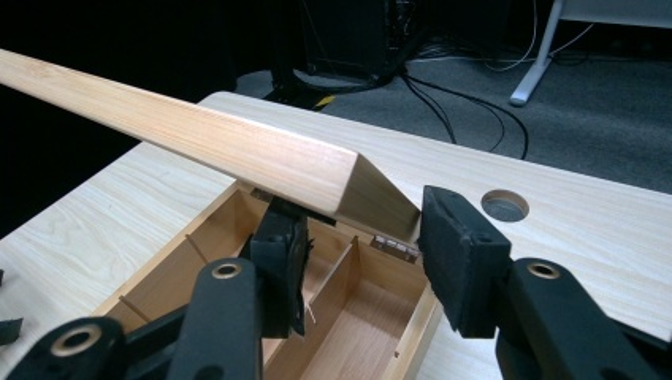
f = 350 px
In the real scene, the point at (558, 116) and the point at (268, 92) are separated by 1.315 m, point to point.
The 3D distance between the point at (469, 304) and the point at (243, 171) comes to 0.057 m.
Of the point at (268, 92) and the point at (462, 155), the more remote from the camera is the point at (268, 92).
